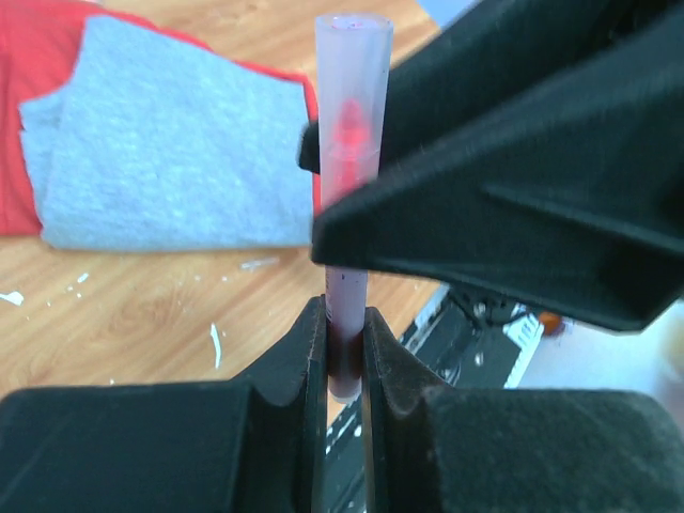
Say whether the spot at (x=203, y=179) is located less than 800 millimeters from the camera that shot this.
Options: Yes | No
Yes
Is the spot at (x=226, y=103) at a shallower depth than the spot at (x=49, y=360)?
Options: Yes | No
No
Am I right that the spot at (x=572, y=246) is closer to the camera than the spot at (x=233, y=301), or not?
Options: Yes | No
Yes
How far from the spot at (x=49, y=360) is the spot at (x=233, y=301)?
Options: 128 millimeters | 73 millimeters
128 millimeters
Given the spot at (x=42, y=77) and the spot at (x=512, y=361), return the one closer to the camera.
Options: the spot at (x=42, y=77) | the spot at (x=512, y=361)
the spot at (x=42, y=77)
